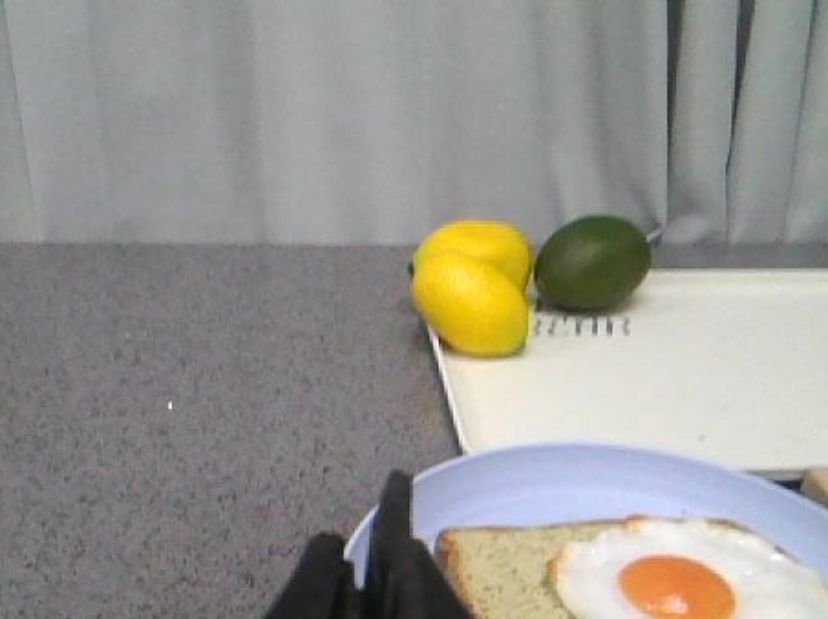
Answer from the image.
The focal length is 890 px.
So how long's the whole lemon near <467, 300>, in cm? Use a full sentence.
The longest side of the whole lemon near <467, 300> is approximately 8.4 cm.
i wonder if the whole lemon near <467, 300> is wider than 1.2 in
Yes.
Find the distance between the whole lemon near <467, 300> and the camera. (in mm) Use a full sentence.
The distance between the lens and the whole lemon near <467, 300> is 544 mm.
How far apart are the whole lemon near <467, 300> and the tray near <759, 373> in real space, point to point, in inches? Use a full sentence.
A straight line from the whole lemon near <467, 300> to the tray near <759, 373> would be 7.3 in long.
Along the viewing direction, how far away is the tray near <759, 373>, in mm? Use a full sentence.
The depth of the tray near <759, 373> is 554 mm.
